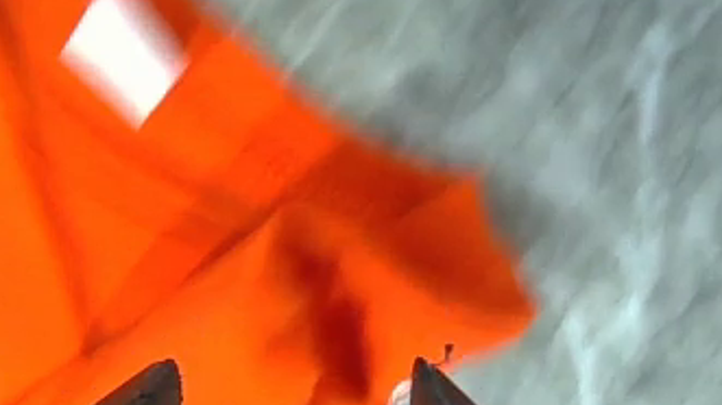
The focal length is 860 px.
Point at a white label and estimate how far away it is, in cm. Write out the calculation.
Pixel: (125, 46)
Endpoints: (85, 10), (171, 87)
Size in pixels = √((171 - 85)² + (87 - 10)²) = 115 px
Actual size ≈ 2.7 cm
Distance = focal length · actual size / size in pixels = 860 · 2.7 / 115 = 20.2 cm
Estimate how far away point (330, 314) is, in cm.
22.6
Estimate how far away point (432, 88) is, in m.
0.207
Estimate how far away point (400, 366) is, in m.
0.225
